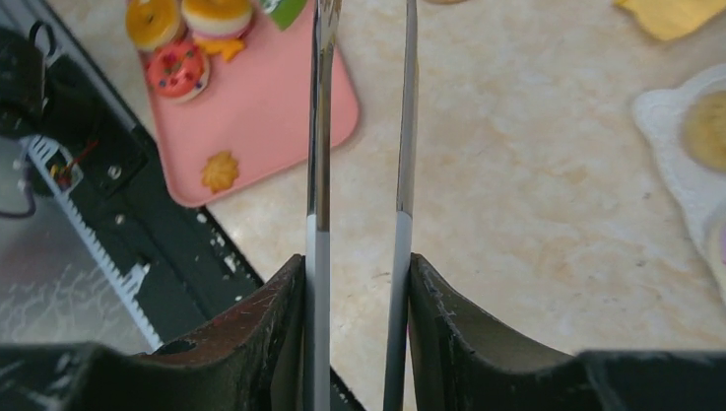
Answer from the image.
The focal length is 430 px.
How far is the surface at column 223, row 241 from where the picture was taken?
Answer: Somewhere near 17.5in.
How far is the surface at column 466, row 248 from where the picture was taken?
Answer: Somewhere near 14.9in.
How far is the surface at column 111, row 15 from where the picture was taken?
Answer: Somewhere near 21.0in.
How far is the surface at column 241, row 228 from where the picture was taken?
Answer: Somewhere near 17.3in.
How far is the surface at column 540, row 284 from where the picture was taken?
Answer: Somewhere near 14.1in.
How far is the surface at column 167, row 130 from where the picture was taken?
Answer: Somewhere near 18.8in.
